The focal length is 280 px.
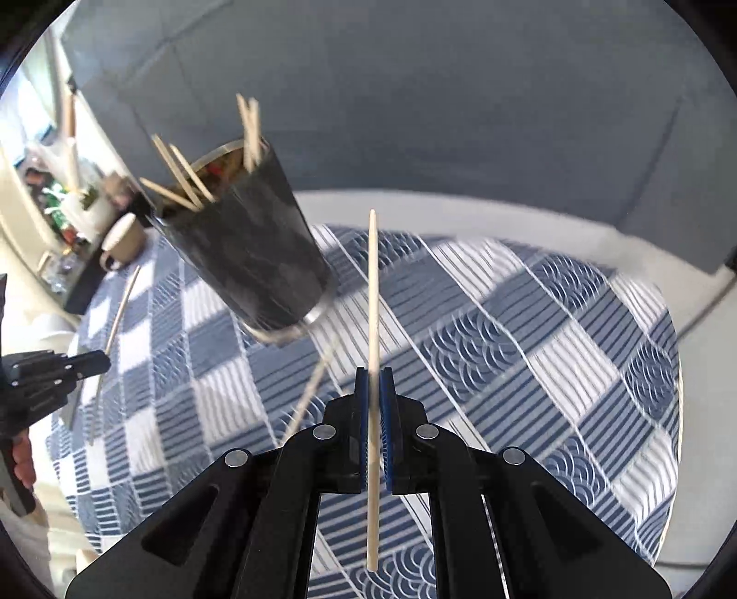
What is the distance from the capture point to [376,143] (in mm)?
286

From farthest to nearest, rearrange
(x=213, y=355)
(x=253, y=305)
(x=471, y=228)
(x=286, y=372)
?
(x=471, y=228) > (x=213, y=355) > (x=286, y=372) > (x=253, y=305)

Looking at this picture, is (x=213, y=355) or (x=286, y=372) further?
(x=213, y=355)

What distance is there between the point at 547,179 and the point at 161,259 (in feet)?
1.944

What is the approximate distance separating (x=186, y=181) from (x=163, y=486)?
30.4 cm

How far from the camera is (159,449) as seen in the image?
0.729ft

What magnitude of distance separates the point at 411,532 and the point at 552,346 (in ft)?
0.639

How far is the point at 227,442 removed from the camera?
22.0 centimetres

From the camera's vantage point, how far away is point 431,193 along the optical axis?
32.8 cm

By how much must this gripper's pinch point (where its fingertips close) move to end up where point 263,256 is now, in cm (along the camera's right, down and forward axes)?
(-7.6, -7.2, 6.2)

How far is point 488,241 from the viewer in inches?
11.30

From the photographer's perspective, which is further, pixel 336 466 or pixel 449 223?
pixel 449 223

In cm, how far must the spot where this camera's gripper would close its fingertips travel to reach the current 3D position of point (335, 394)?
11.3

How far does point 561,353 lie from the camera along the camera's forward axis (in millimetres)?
208

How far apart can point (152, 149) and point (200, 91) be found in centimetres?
21.5

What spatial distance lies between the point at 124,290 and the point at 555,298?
659 mm

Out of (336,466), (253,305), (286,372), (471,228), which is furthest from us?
(471,228)

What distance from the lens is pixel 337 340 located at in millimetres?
259

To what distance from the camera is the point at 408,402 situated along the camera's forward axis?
98mm

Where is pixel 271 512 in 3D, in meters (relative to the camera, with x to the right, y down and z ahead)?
(-0.021, 0.045, 0.047)

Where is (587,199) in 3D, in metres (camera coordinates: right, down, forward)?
(0.255, -0.124, 0.238)

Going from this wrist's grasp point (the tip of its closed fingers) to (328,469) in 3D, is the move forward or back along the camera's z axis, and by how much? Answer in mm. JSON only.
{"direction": "back", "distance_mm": 62}

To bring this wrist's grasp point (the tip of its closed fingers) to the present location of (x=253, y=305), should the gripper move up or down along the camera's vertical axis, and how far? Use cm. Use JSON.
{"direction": "up", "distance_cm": 3.8}

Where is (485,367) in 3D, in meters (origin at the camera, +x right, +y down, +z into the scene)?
(0.098, 0.051, 0.219)

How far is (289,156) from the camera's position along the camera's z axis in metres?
0.335

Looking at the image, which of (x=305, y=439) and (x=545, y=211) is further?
(x=545, y=211)

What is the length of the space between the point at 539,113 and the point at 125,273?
704 mm
